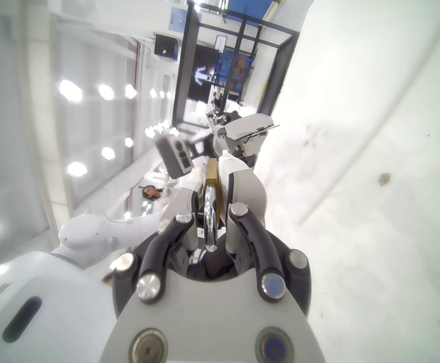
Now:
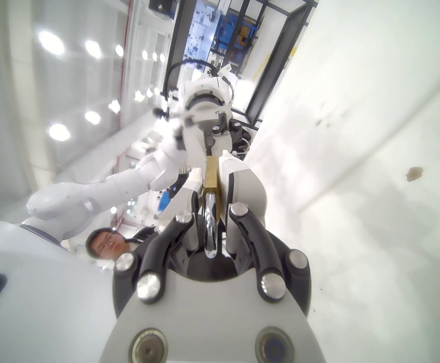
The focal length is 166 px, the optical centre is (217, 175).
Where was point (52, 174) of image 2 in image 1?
[70, 209]
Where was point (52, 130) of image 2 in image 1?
[70, 167]
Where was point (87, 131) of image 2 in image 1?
[103, 166]
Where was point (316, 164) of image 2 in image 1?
[309, 180]
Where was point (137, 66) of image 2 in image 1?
[147, 104]
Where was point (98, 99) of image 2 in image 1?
[112, 136]
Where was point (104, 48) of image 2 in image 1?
[116, 91]
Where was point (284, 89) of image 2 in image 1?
[277, 115]
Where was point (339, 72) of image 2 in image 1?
[318, 99]
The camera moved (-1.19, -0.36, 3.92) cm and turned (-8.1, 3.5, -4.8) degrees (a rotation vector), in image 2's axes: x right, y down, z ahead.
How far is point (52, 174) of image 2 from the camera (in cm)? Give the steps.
In image 1: (70, 209)
Lens distortion: too large to triangulate
Depth ≈ 358.6 cm
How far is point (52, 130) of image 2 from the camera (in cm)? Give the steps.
In image 1: (70, 167)
Lens distortion: too large to triangulate
Depth ≈ 328.2 cm
